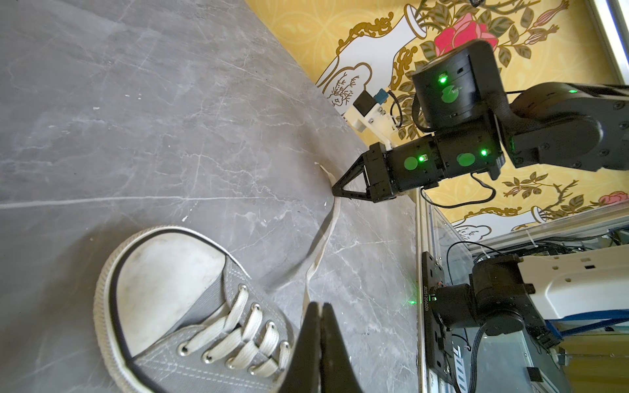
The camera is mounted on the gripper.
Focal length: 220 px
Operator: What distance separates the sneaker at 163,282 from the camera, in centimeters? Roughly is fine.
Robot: 14
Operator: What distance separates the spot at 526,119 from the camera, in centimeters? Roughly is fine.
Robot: 20
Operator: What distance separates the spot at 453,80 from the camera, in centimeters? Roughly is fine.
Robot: 21
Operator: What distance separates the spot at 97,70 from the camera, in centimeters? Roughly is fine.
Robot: 20
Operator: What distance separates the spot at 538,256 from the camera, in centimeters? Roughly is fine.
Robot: 32
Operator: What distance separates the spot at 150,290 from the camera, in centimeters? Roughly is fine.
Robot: 13
